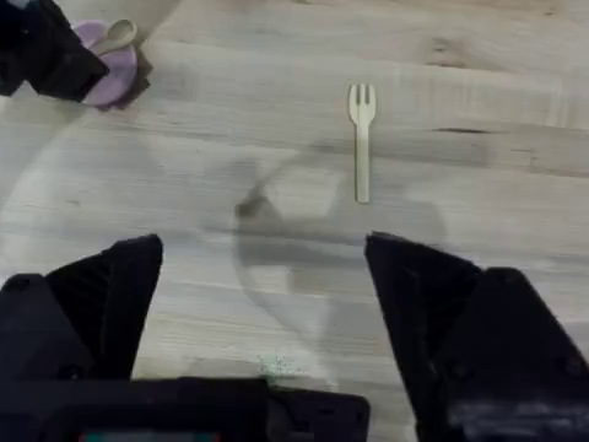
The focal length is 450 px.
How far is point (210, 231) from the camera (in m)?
0.450
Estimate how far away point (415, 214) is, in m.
0.440
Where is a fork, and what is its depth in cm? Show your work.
Pixel: (362, 102)
Edges: (362, 84), (362, 203)
Apparent span = 203 - 84 = 119 px
Actual span ≈ 11.4 cm
Depth = focal length * actual span / apparent span = 450 * 11.4 / 119 = 43.1 cm
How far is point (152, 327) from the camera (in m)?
0.462
